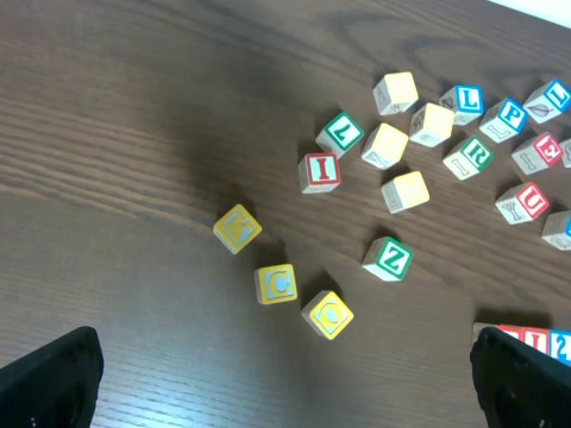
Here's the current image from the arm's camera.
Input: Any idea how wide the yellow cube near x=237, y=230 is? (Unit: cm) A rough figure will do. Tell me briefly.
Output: 3 cm, roughly.
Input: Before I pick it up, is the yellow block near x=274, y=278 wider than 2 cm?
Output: Yes.
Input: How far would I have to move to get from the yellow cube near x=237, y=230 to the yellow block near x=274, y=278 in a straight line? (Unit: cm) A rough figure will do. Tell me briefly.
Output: Looks like 5 cm.
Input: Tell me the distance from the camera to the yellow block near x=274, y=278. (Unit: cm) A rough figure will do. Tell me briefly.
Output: I'd estimate 32 cm.
